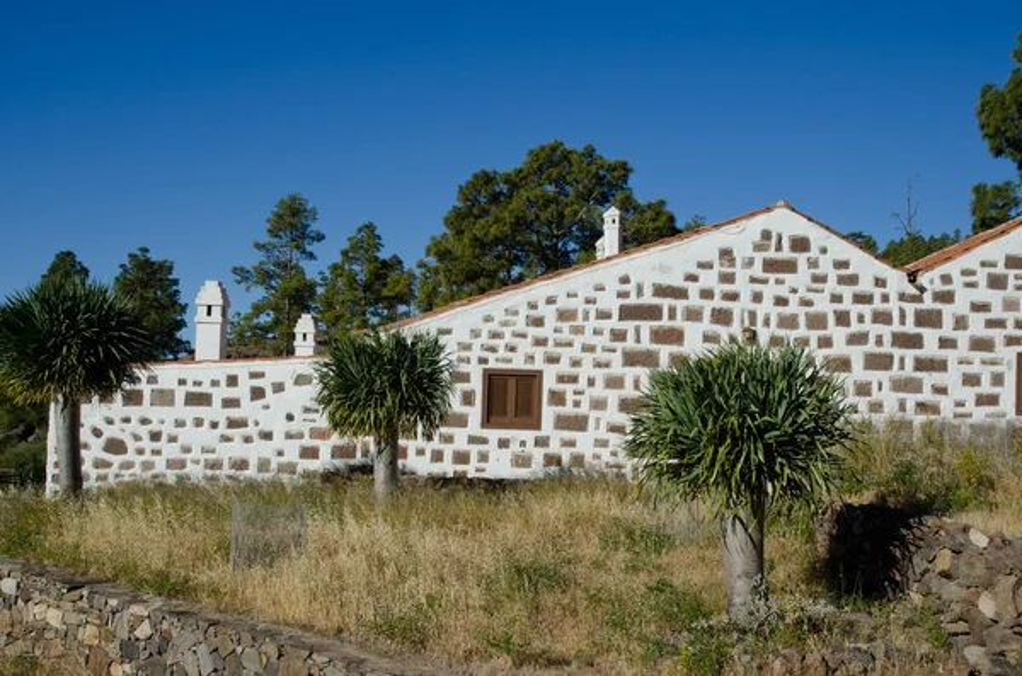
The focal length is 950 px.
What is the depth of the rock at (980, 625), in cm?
791.8
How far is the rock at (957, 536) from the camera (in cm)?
828.1
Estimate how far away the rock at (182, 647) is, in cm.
875.0
